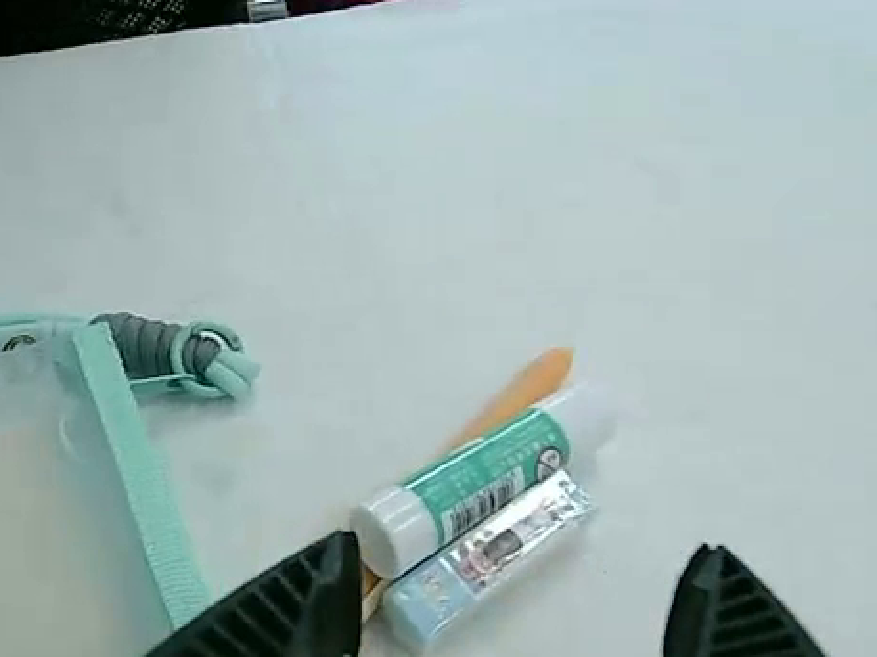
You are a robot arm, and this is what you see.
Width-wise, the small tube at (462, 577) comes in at 0.6 in.
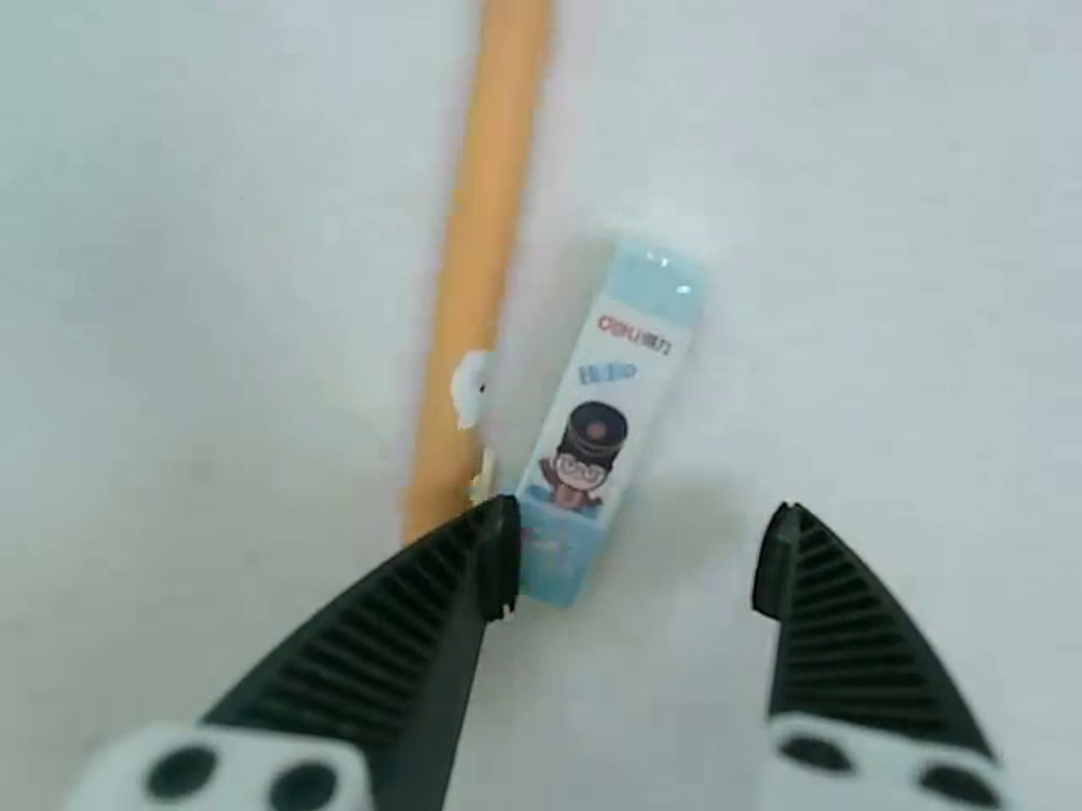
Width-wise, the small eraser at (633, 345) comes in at 0.7 in.
